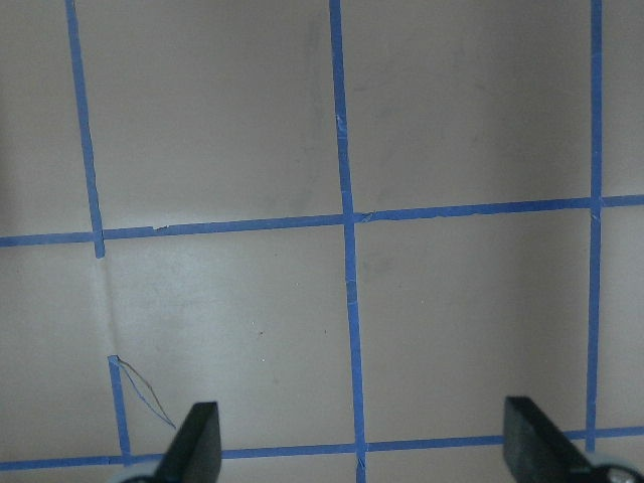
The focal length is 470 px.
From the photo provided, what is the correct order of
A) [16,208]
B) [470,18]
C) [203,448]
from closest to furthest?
[203,448] → [470,18] → [16,208]

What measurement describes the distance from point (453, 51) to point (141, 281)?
372 millimetres

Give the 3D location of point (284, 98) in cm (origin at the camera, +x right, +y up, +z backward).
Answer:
(-3.7, 13.5, -43.9)

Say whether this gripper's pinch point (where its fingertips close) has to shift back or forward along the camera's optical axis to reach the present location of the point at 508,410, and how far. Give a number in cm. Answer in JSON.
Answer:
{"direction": "back", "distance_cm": 1.9}

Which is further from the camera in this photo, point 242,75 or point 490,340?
point 490,340

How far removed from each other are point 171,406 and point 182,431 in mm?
397

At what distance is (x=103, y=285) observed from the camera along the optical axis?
0.467m

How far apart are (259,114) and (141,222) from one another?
0.156 metres

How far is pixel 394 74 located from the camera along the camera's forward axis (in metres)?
0.436

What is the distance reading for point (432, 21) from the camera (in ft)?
1.406

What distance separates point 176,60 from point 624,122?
42.4 cm

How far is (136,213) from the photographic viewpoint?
1.498 ft

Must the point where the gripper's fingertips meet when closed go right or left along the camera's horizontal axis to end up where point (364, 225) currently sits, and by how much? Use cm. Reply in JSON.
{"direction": "right", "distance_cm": 2.8}

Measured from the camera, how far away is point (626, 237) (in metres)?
0.455

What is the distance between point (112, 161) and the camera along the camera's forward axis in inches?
17.70

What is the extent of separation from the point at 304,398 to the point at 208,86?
32.3 centimetres

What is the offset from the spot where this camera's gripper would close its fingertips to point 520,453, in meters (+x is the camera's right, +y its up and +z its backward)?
(0.044, -0.003, 0.027)

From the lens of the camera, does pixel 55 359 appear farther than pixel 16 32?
Yes

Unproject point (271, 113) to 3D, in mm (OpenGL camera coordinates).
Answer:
(-50, 121, -441)

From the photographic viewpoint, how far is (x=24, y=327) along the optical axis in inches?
18.69

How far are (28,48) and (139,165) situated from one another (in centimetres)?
14.7

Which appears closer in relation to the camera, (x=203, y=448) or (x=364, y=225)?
(x=203, y=448)

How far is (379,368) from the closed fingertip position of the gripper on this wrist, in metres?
0.328

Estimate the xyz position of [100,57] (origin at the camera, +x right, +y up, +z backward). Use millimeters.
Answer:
(-209, 172, -436)

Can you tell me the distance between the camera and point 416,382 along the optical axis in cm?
47.8

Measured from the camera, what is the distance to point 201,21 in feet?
1.411

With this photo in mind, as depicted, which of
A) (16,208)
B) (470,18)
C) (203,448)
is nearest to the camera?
(203,448)
